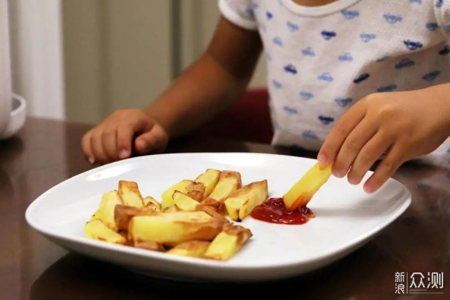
How wide is the fry held in hand at x=307, y=187 where the fingers would close on it? Tell me briefly.
That'd be about 14 mm.
How far does the white ceramic plate lie from the point of view of this shot? Tell me briefly.
It's roughly 676 mm from the lens.
To grasp the golden potato wedge at x=174, y=227, what opening width is needed? Tell me briefly.
About 19 mm across.
